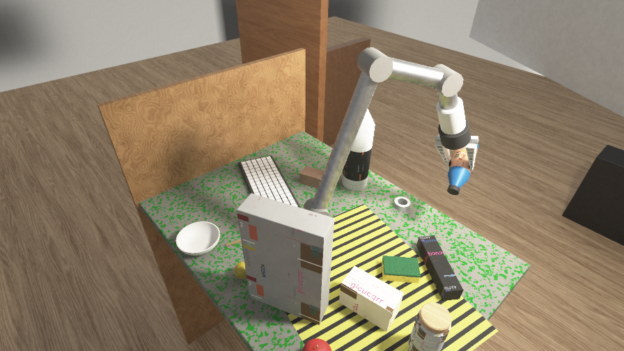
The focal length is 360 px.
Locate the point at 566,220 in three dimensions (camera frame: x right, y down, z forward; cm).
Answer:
(168.9, 29.8, 240.9)

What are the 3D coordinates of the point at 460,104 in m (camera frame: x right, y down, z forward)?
(0.335, -0.159, 0.818)

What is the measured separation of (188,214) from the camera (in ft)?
3.721

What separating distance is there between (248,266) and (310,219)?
0.220 m

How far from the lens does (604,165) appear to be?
84.09 inches

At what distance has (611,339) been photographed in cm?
175.5

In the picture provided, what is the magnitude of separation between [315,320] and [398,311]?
198mm

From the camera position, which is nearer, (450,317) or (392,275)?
(450,317)

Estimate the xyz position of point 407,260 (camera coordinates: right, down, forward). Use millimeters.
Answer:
(253, 226, 961)

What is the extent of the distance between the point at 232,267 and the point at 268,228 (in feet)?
1.059

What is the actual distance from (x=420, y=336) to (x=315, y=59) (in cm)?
165.1

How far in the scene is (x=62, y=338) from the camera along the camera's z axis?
5.637 ft

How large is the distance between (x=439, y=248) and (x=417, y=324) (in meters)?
0.301

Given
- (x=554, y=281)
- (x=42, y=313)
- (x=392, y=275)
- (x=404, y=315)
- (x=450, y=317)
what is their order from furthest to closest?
(x=554, y=281) → (x=42, y=313) → (x=392, y=275) → (x=404, y=315) → (x=450, y=317)

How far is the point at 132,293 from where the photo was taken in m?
1.919

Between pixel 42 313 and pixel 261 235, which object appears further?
pixel 42 313

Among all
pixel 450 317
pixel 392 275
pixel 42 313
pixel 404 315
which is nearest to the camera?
pixel 450 317

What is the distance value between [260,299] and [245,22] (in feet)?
6.706

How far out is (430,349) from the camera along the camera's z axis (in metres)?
0.741

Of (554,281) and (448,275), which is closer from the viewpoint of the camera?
(448,275)

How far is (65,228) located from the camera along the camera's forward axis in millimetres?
2289

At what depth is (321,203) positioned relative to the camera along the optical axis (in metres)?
0.881

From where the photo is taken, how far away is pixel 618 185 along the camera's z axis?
212.7cm
